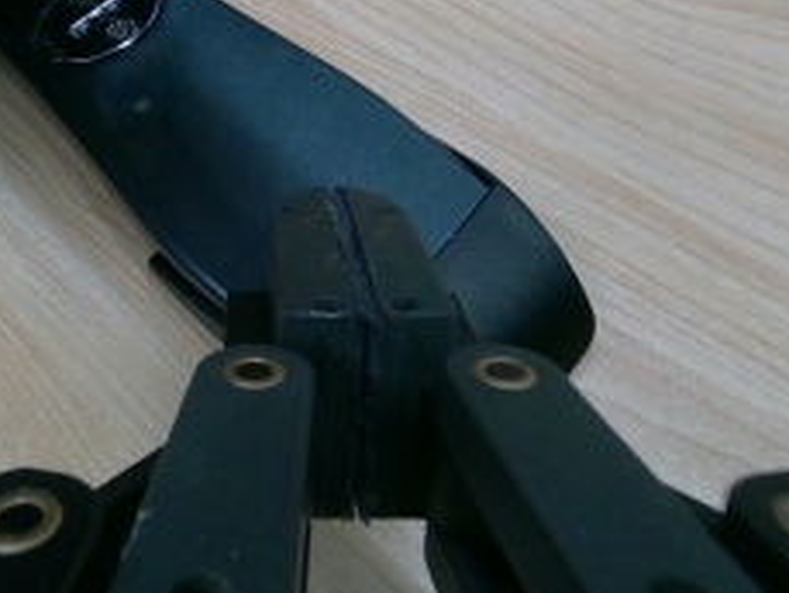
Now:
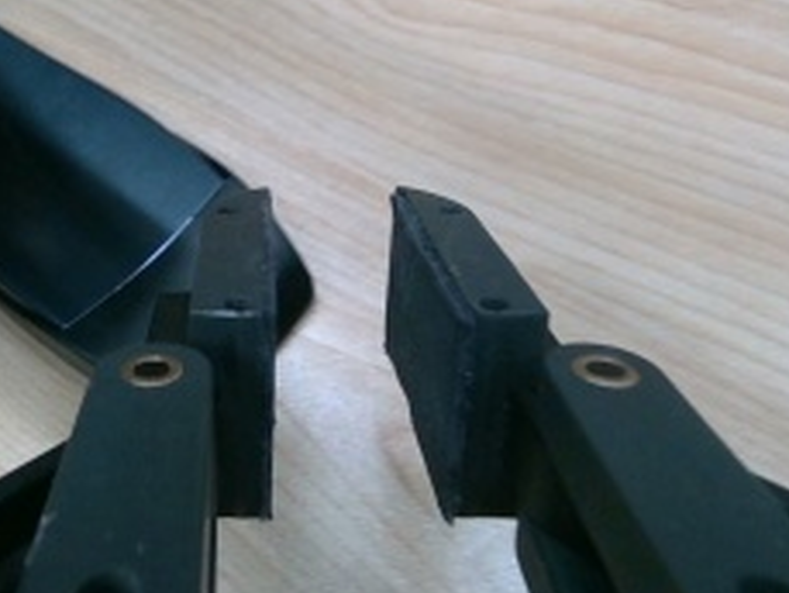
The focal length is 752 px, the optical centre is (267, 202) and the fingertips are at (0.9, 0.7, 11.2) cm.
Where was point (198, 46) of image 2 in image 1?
[413, 17]
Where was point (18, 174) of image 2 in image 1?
[218, 159]
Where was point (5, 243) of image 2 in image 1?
[202, 239]
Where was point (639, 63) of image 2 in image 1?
out of view
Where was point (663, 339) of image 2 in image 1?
out of view
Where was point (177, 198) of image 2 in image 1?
[434, 204]
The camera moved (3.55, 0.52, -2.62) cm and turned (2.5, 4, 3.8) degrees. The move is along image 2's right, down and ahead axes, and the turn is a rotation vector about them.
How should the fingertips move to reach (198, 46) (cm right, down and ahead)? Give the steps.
In image 1: (413, 17)
Lens distortion: small
With the camera's turn undone = (413, 17) rotated by (-2.5, -4, -3.8) degrees = (347, 46)
Disparity in x = 347 - 198 = 149 px
Pixels from centre = 347 - 267 = 80 px
Depth = (focal length * move right - pixels from centre * move ahead) / disparity = (752 * 3.55 - 80 * (-2.62)) / 149 = (2669.6 - (-209.6)) / 149 = 2879.2 / 149 = 19.3 cm
Right of the camera = (x - centre x) * depth / focal length = (198 - 267) * 19.3 / 752 = -1.8 cm
Down from the camera = (y - centre y) * depth / focal length = (46 - 202) * 19.3 / 752 = -4.0 cm
Offset = (right, down, depth) - fingertips = (-1.8, -4.0, 19.3) - (0.9, 0.7, 11.2) = (-2.7, -4.7, 8.1) cm
Between the fingers? no
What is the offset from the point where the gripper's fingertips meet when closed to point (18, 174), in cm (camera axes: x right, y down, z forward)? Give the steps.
In image 1: (218, 159)
Lens distortion: small
With the camera's turn undone = (218, 159) rotated by (-2.5, -4, -3.8) degrees = (163, 197)
Disparity in x = 163 - 18 = 145 px
Pixels from centre = 163 - 267 = -104 px
Depth = (focal length * move right - pixels from centre * move ahead) / disparity = (752 * 3.55 - (-104) * (-2.62)) / 145 = (2669.6 - 272.48) / 145 = 2397.12 / 145 = 16.5 cm
Right of the camera = (x - centre x) * depth / focal length = (18 - 267) * 16.5 / 752 = -5.5 cm
Down from the camera = (y - centre y) * depth / focal length = (174 - 202) * 16.5 / 752 = -0.6 cm
Offset = (right, down, depth) - fingertips = (-5.5, -0.6, 16.5) - (0.9, 0.7, 11.2) = (-6.4, -1.3, 5.3) cm
Between the fingers? no
